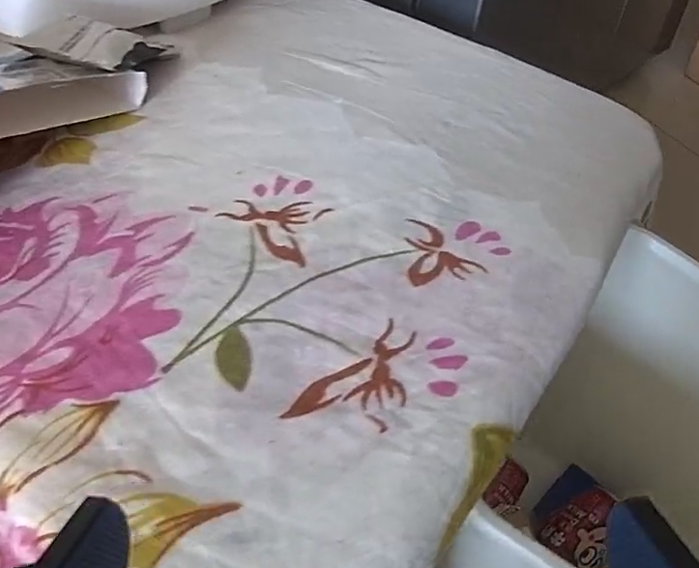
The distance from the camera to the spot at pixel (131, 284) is 8.7 in.
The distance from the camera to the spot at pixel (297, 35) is 14.5 in.
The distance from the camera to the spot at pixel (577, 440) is 18.7 in.
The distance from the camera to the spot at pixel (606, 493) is 17.4 in.
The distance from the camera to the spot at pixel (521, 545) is 8.4 in.
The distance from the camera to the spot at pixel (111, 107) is 11.3 in.
